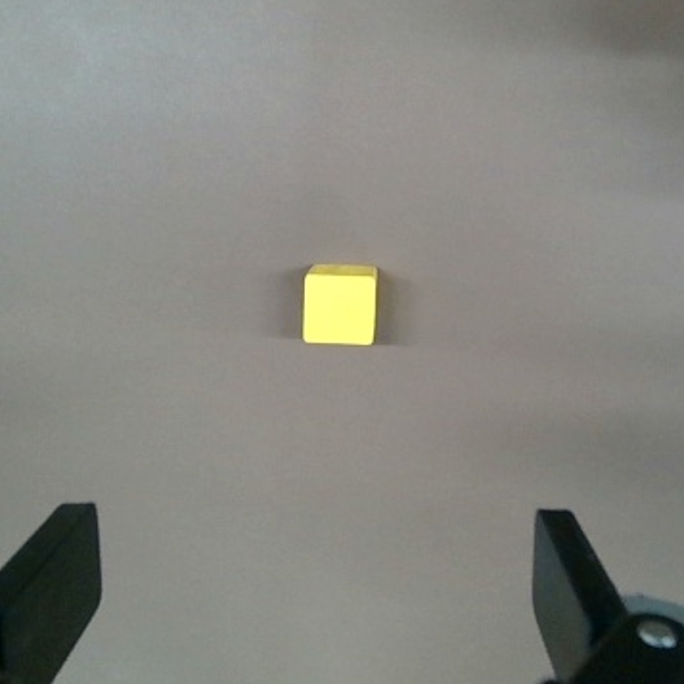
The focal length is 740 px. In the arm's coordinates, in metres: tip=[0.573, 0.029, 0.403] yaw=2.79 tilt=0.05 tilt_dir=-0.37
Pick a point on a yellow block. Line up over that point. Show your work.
Yellow block: pixel (340, 292)
Where the gripper would land: (376, 285)
Error right in the picture: about -0.026 m
Error up in the picture: about -0.004 m
Picture right, in the arm's axes = (cos(yaw), sin(yaw)) = (cos(2.79), sin(2.79)) = (-0.939, 0.344)
Picture up, in the arm's axes = (-sin(yaw), cos(yaw)) = (-0.344, -0.939)
Move = error right * picture right + error up * picture up = -0.026 * (-0.939, 0.344) + (-0.004) * (-0.344, -0.939) = (0.026, -0.005) m
New position = tip + move = (0.573, 0.029) + (0.026, -0.005) = (0.599, 0.024) m
Distance to move = sqrt(0.026^2 + (-0.005)^2) = 0.026 m
Lined up before moving (within 0.02 m)? 0.026 >= 0.02, so no
